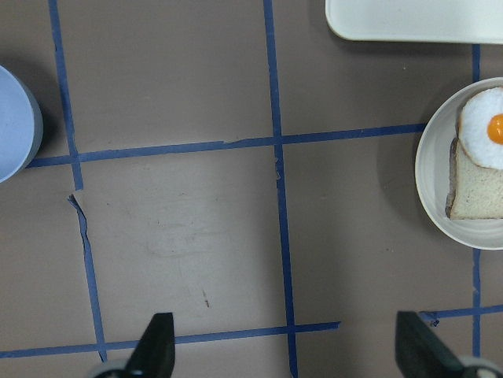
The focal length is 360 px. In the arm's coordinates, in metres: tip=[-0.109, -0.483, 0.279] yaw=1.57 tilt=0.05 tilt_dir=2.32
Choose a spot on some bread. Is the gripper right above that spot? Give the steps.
Bread: pixel (475, 194)
Going straight down, the gripper lands at: (257, 218)
Error right in the image: about 0.259 m
Error up in the image: about 0.024 m
Image right, in the arm's axes = (cos(yaw), sin(yaw)) = (cos(1.57), sin(1.57)) = (0.001, 1.000)
Image up, in the arm's axes = (-sin(yaw), cos(yaw)) = (-1.000, 0.001)
Move = error right * image right + error up * image up = 0.259 * (0.001, 1.000) + 0.024 * (-1.000, 0.001) = (-0.024, 0.259) m
New position = tip + move = (-0.109, -0.483) + (-0.024, 0.259) = (-0.133, -0.224) m
Distance to move = sqrt((-0.024)^2 + 0.259^2) = 0.260 m
Lined up (within 0.02 m)? 0.260 >= 0.02, so no
